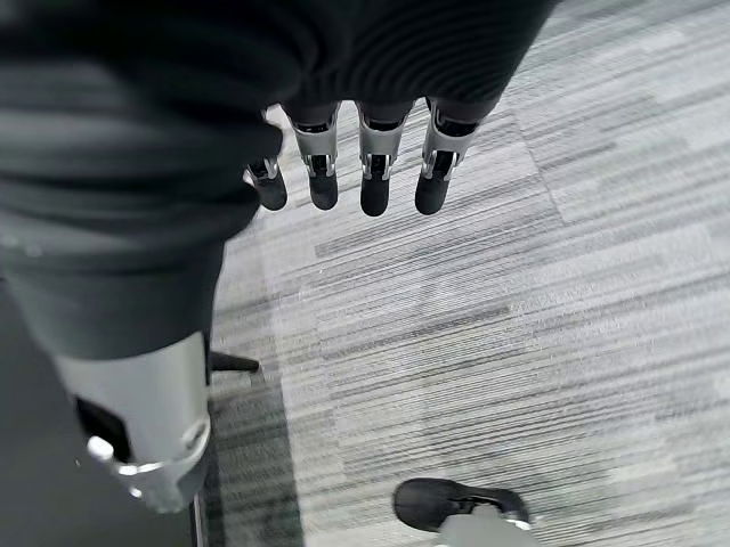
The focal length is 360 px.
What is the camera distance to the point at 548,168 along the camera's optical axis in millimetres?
615

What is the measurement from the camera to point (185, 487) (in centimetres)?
8.6

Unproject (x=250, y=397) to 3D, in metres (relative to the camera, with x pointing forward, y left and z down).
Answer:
(0.646, 0.176, 0.190)

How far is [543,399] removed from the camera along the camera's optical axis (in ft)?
1.722

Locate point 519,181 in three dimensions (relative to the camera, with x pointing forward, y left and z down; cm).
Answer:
(62.2, -29.4, -18.8)

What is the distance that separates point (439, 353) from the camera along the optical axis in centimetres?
57.9

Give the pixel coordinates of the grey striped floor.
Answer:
(546, 343)

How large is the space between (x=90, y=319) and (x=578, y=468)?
2.001ft

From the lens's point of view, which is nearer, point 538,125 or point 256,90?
point 256,90

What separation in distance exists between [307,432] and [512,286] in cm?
41.1

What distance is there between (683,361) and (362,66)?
636 mm

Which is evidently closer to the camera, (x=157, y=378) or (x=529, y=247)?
(x=157, y=378)

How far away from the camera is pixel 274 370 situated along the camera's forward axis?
2.121 feet

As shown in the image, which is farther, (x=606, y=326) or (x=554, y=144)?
(x=554, y=144)

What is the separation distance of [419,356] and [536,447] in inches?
8.01

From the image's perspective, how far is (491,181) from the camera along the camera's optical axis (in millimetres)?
635

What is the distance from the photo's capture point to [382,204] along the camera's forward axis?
0.197m

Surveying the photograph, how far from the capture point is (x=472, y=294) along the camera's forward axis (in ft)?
1.937
